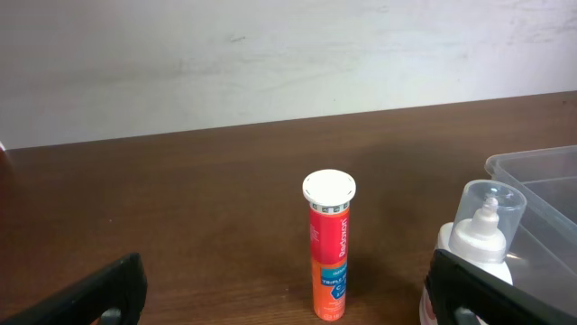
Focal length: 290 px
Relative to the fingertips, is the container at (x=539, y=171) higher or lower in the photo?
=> higher
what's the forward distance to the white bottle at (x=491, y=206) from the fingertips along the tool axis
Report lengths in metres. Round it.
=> 0.08 metres
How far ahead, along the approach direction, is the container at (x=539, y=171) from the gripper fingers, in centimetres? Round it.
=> 17 centimetres
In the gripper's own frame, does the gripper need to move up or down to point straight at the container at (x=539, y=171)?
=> down
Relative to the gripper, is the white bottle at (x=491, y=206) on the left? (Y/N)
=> N
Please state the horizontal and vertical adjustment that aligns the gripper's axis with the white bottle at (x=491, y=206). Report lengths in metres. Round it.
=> right by 0.13 metres, down by 0.03 metres
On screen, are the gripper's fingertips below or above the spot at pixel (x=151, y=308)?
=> above
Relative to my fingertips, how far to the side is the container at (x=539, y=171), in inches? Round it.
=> right by 9 inches
